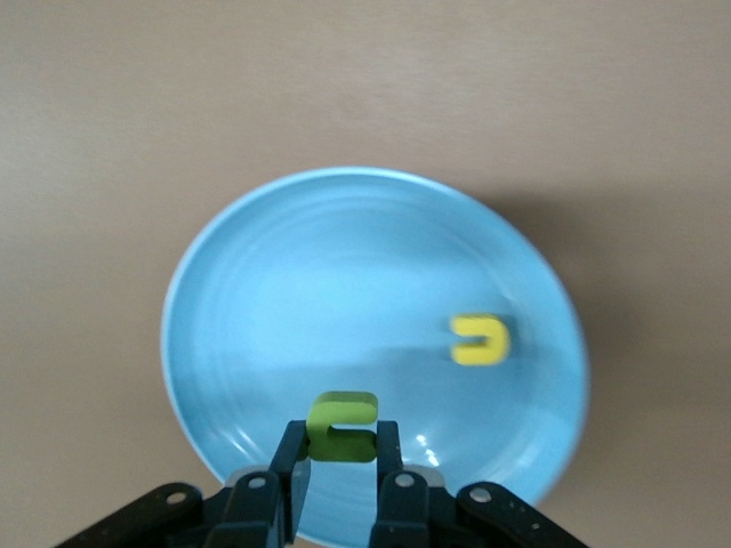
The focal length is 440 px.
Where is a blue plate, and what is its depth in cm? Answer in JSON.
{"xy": [328, 280], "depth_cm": 21.4}
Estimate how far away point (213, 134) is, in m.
0.209
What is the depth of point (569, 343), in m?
0.181
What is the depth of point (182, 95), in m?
0.206
